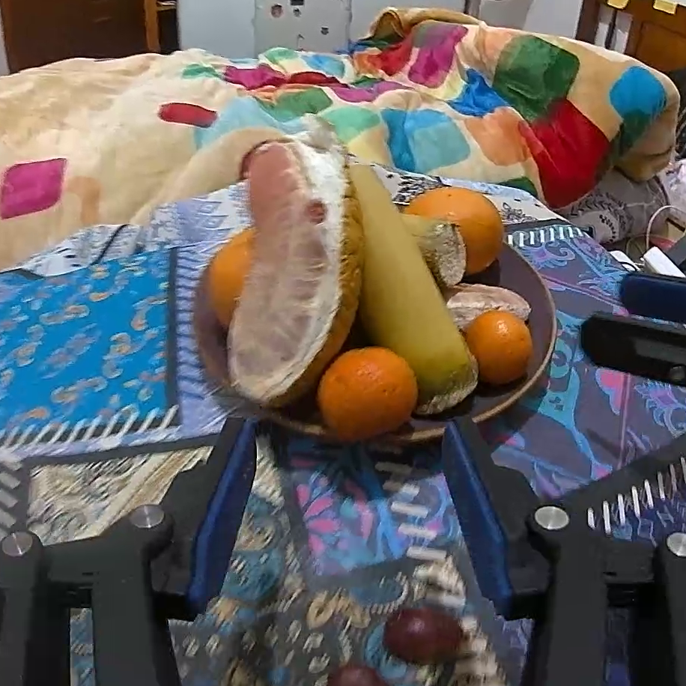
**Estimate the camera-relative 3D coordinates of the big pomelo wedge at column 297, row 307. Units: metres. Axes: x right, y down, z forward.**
(-0.020, -0.002, 0.169)

